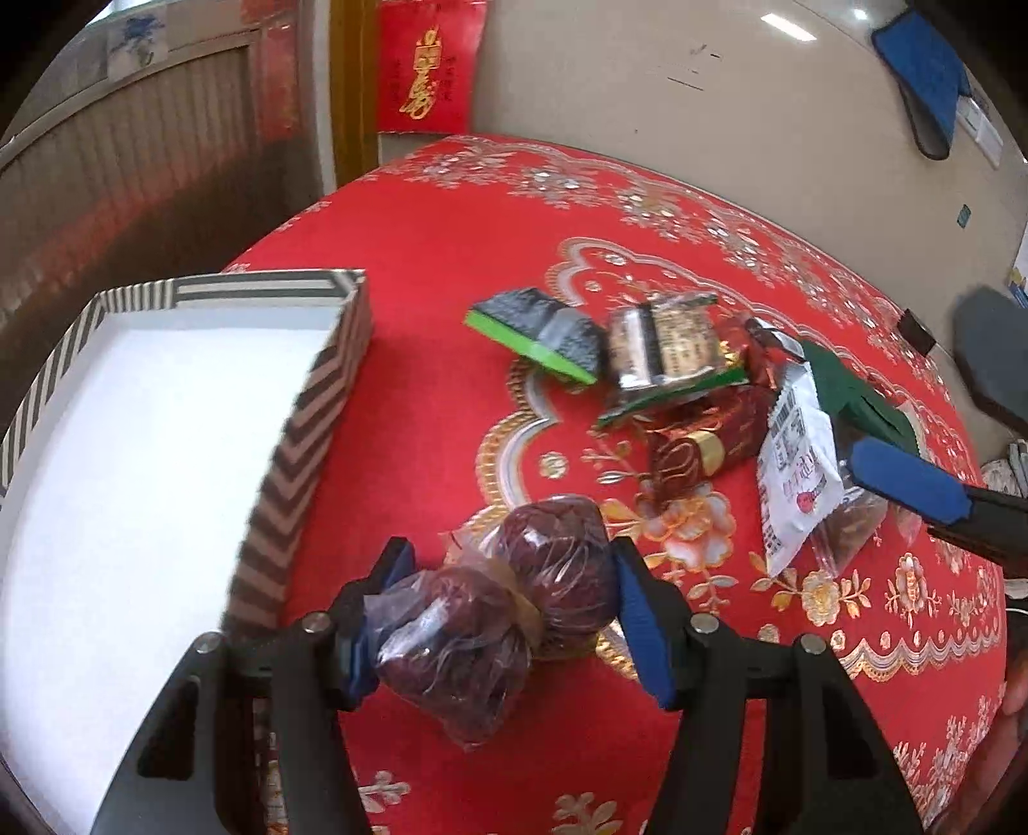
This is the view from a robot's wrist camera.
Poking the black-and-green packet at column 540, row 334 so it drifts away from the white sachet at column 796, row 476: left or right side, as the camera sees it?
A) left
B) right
B)
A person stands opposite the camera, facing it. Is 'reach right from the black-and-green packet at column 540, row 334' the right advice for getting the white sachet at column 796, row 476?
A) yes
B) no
B)
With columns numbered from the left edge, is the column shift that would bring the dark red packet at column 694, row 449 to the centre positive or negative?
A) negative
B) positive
A)
